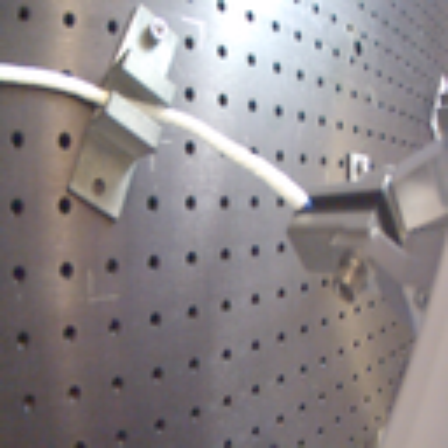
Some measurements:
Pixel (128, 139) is 19 mm above the work surface.
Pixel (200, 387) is 0 mm above the work surface.
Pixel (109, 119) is 24 mm above the work surface.
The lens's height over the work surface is 182 mm.
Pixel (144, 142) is 26 mm above the work surface.
